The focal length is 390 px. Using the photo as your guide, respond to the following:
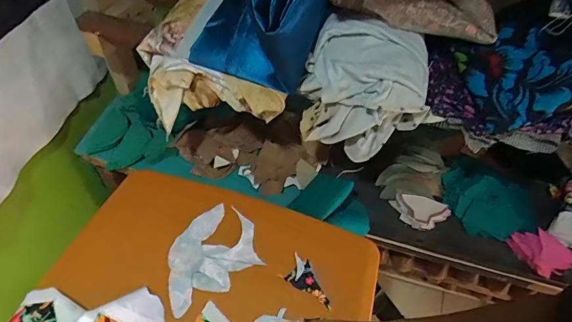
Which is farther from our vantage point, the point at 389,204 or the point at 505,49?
the point at 389,204

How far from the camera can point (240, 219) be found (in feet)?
2.191

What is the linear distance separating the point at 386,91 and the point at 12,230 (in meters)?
0.761

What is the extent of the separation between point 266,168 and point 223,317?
1.183ft

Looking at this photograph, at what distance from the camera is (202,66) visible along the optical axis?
61.6 cm

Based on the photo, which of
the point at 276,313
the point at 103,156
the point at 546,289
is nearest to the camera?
the point at 276,313

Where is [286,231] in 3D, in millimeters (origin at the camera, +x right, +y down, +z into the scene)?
(0, 115, 640)

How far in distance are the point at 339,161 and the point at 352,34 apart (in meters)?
0.314

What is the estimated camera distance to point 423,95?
0.575 metres

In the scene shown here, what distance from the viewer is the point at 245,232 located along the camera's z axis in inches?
25.43

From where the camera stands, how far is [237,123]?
0.900m

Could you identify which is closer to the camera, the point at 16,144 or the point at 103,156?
the point at 16,144

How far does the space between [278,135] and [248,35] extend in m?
0.313

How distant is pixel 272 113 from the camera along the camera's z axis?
0.624 m

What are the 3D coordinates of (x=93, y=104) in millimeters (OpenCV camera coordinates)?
(-474, -138, 982)

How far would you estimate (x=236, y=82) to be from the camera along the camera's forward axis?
2.033 ft

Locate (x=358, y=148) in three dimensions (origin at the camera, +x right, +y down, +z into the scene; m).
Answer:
(0.118, -0.020, 0.644)

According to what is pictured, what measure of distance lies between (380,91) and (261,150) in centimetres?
36.9

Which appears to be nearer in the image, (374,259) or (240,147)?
(374,259)

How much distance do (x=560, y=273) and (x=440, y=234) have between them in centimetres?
22.1

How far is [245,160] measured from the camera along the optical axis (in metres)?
0.872

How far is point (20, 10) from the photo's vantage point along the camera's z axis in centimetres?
72.4

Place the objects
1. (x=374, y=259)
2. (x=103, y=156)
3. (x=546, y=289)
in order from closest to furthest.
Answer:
(x=374, y=259) → (x=546, y=289) → (x=103, y=156)
